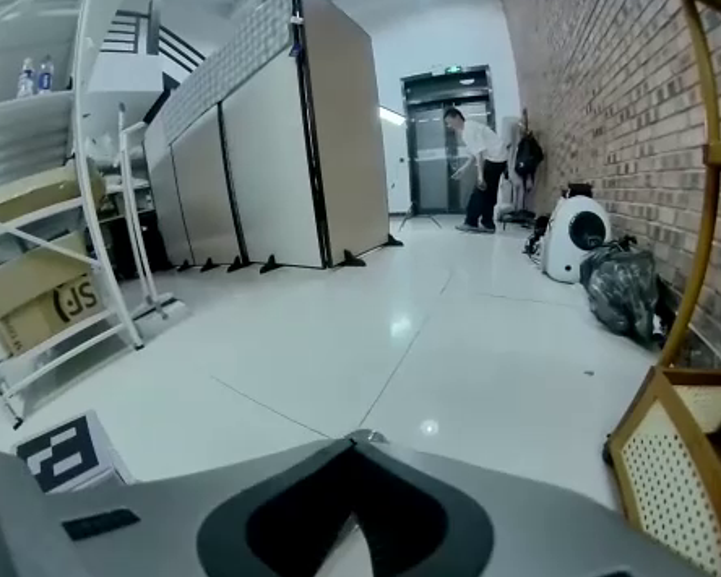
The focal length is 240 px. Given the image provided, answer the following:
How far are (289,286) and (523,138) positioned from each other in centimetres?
298.2

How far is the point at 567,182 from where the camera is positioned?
1.550 m

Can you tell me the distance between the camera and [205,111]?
1542mm

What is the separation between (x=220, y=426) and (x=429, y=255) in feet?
4.846

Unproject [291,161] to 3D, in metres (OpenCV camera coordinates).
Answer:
(-0.379, -0.714, 1.284)

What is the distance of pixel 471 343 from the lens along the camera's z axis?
1.993 ft

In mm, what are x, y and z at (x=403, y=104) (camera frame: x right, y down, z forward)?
(932, -4023, 4741)

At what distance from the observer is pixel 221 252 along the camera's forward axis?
1966 mm

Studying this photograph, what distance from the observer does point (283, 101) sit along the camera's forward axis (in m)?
1.170

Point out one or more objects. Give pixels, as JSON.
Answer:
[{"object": "brick wall", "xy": [606, 88]}]

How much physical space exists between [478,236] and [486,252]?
76.7 cm

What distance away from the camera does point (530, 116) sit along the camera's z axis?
264.9 cm

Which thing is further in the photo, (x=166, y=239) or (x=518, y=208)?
(x=518, y=208)

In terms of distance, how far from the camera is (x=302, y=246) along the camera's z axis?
4.714 feet

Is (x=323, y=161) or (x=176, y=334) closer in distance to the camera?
(x=176, y=334)

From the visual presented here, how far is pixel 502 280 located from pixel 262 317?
1.062 meters

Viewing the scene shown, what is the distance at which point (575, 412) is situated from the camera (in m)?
0.340

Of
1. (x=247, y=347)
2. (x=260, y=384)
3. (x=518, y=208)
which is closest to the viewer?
(x=260, y=384)
